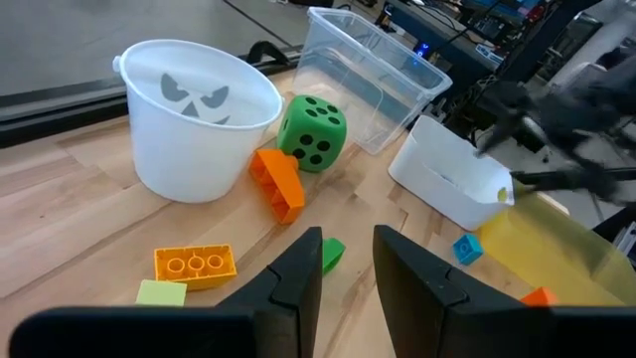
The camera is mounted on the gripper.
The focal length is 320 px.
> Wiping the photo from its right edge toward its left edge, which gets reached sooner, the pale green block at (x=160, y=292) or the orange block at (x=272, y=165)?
the orange block
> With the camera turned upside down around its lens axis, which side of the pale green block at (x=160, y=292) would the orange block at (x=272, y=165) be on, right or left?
left
